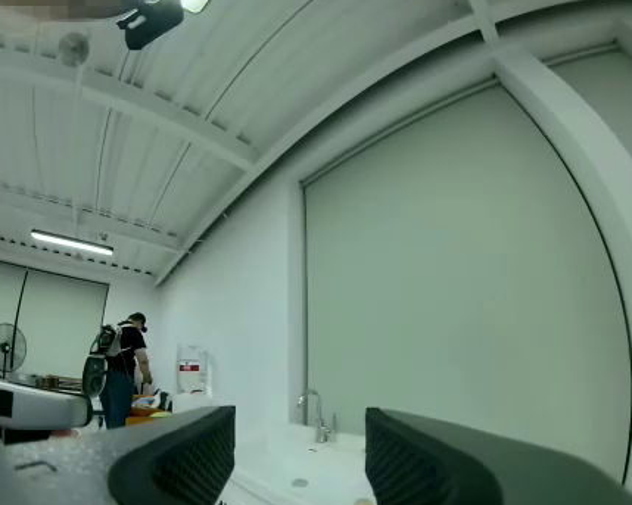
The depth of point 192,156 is 1.81 metres.
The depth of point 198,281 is 2.46 metres.
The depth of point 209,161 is 1.89 metres.
